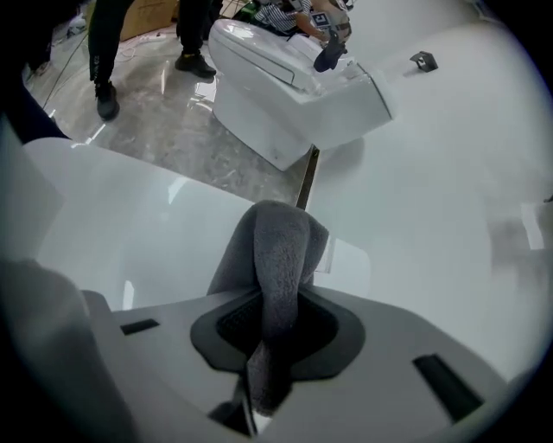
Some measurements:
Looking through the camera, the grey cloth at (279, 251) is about 92 millimeters away.
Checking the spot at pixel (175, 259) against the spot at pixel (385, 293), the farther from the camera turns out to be the spot at pixel (385, 293).
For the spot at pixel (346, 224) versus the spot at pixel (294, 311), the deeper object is the spot at pixel (346, 224).
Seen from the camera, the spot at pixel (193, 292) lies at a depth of 81 millimeters.
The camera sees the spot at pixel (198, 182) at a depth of 91 millimeters.
